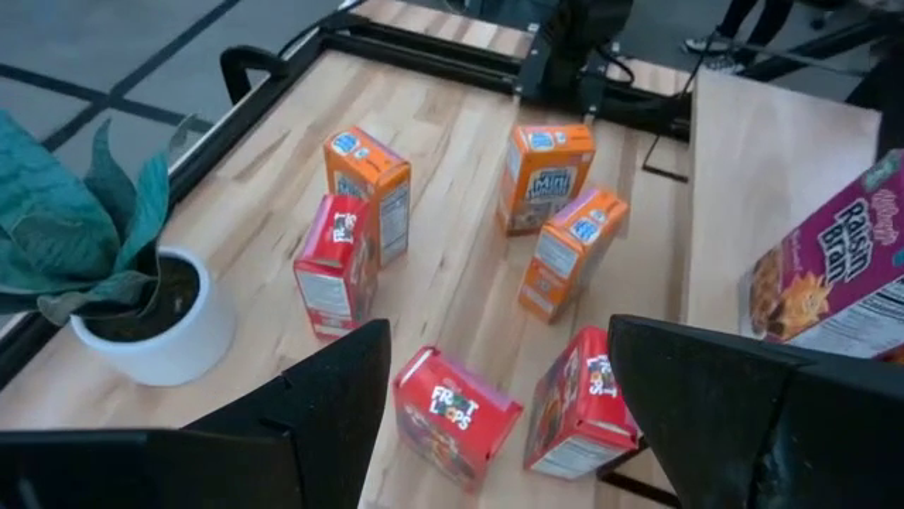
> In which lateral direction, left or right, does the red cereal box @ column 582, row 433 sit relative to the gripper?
The side of the gripper that the red cereal box @ column 582, row 433 is on is the right.
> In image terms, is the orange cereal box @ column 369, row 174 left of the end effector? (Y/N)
Y
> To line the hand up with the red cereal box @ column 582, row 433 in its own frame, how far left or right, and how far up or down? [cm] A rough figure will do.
To line the gripper up with the red cereal box @ column 582, row 433 in its own frame, it should move 7 centimeters right and 15 centimeters down.
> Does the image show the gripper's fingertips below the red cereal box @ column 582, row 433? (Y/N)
N.
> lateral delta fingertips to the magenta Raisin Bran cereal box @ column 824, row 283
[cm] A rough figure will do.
Seen from the wrist camera, the magenta Raisin Bran cereal box @ column 824, row 283 is offset from the fingertips by 19 centimeters right.
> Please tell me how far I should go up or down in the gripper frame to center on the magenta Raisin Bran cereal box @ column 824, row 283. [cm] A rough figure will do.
In the tool frame, the vertical correction needed to align with the magenta Raisin Bran cereal box @ column 824, row 283 is 4 centimeters down.
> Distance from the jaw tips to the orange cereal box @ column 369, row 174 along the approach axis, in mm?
To be level with the orange cereal box @ column 369, row 174, the gripper must still advance 295 millimeters.
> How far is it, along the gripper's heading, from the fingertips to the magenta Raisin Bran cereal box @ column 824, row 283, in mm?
In the gripper's forward direction, the gap from the tips to the magenta Raisin Bran cereal box @ column 824, row 283 measures 131 millimeters.
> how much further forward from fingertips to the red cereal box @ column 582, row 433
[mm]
The axial distance from the jaws to the red cereal box @ column 582, row 433 is 136 millimeters.
